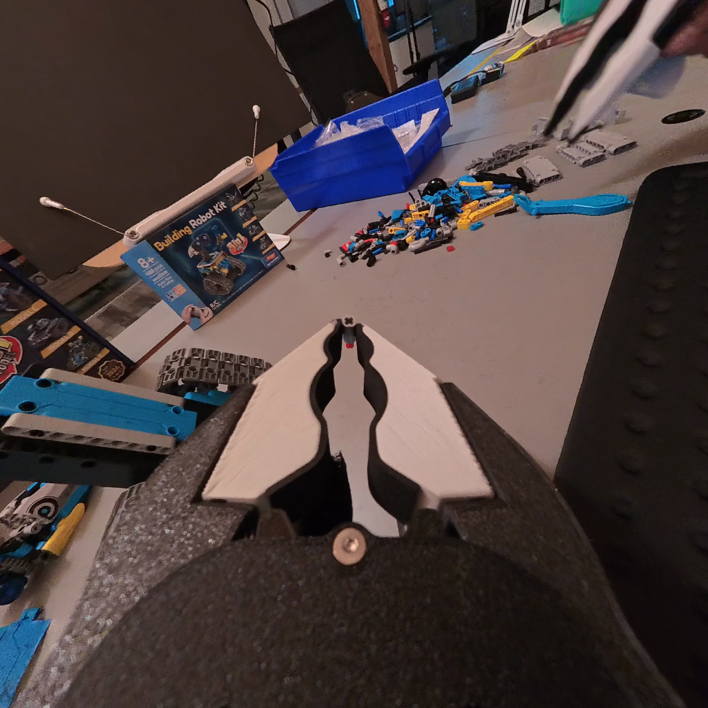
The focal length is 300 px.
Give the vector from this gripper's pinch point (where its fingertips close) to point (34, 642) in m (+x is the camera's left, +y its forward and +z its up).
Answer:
(0.217, 0.049, -0.211)

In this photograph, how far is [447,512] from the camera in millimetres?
61

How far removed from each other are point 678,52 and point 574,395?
0.269m

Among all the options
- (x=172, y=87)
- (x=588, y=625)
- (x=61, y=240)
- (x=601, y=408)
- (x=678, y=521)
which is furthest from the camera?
(x=172, y=87)

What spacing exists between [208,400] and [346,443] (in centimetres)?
10.9

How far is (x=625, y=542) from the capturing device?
120 millimetres

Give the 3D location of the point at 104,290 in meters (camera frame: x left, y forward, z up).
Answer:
(3.002, 3.580, 0.767)

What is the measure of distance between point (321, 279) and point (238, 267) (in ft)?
0.489

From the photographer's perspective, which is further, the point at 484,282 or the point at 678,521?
the point at 484,282

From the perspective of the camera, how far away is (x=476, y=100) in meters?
0.723

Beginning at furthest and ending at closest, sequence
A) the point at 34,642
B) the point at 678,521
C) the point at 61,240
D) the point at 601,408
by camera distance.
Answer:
the point at 61,240
the point at 34,642
the point at 601,408
the point at 678,521

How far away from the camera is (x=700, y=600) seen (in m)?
0.104

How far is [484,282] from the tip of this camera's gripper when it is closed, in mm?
187

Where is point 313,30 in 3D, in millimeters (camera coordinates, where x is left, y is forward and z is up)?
(164, 1199, 1304)

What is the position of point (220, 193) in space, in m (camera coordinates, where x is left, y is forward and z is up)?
(0.191, 0.425, 0.229)

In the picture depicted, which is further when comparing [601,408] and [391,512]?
[601,408]

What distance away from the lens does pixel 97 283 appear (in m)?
3.691

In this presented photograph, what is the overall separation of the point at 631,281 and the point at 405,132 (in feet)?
1.723

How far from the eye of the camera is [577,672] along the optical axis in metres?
0.039

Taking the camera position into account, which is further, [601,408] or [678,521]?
[601,408]

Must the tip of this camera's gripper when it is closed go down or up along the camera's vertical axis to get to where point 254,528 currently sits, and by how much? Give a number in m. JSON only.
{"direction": "down", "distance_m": 0.050}

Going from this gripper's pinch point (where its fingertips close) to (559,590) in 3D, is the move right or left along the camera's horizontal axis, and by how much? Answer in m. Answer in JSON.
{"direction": "right", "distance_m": 0.034}

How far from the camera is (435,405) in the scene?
0.087 m

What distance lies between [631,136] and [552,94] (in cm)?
30.3

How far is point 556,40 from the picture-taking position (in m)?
0.803

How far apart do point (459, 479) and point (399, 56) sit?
525.9 cm

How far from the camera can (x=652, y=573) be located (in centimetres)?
11.2
